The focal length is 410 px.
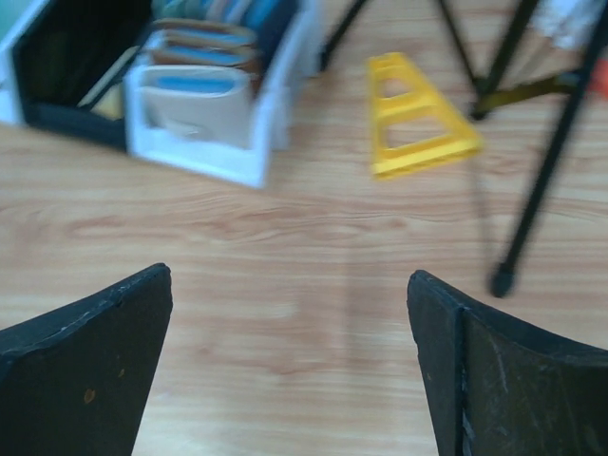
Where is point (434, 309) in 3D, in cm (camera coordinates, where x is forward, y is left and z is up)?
(11.6, -3.7, -2.3)

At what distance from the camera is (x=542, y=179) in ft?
0.789

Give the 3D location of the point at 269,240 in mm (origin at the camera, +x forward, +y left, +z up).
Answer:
(341, 29, -11)

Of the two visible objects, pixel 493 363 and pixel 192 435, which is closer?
pixel 493 363

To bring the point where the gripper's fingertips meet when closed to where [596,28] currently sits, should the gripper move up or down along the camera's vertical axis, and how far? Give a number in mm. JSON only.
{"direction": "up", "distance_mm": 111}

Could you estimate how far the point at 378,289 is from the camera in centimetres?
31.7

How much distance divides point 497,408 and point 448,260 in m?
0.254

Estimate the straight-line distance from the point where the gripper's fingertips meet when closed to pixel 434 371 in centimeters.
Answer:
5.9

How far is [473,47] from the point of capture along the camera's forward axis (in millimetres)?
403

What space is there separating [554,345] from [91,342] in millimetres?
98

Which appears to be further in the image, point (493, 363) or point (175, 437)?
point (175, 437)

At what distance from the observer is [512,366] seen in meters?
0.073

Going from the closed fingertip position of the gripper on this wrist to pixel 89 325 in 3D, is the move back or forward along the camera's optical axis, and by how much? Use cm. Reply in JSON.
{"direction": "back", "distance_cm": 5.7}

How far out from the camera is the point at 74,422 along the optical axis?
3.41 inches

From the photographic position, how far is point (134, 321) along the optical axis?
116 millimetres

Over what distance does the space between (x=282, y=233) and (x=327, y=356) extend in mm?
106

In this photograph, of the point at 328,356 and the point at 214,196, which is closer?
the point at 328,356

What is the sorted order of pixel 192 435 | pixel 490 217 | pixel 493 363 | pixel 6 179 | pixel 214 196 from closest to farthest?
pixel 493 363 < pixel 192 435 < pixel 490 217 < pixel 214 196 < pixel 6 179

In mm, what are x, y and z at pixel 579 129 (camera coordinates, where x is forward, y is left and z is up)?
(360, -246, 88)

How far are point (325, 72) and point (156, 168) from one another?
0.625 ft

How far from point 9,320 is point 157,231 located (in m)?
0.137

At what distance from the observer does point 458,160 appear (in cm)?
35.6

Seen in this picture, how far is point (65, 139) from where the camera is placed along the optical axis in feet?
1.321

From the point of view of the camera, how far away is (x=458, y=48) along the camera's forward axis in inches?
13.94

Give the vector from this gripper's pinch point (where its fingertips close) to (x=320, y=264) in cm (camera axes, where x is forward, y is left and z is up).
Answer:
(18.0, -1.9, -1.2)

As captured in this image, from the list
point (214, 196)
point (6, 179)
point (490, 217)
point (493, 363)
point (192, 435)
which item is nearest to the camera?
point (493, 363)

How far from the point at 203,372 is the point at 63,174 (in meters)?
0.237
